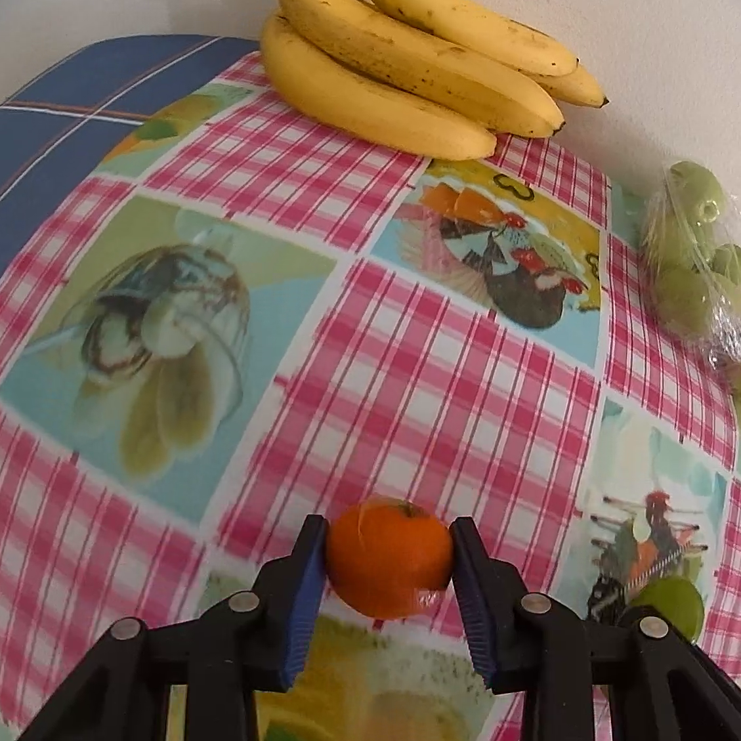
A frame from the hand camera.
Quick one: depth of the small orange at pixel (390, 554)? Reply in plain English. About 98 millimetres.
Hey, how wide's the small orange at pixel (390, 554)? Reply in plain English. roughly 34 millimetres
